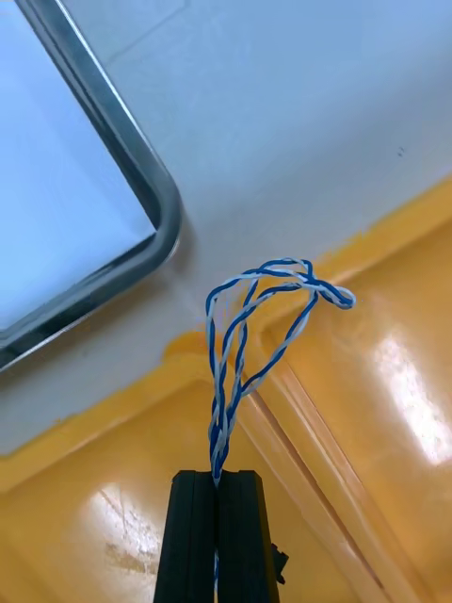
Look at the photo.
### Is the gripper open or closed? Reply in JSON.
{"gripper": "closed"}

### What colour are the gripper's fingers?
The gripper's fingers are black.

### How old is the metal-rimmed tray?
Can't tell from the photo.

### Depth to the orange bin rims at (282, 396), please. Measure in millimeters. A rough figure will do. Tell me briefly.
The camera is 202mm from the orange bin rims at (282, 396).

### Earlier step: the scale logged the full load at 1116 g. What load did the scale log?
The scale logged a load of 1116 g.

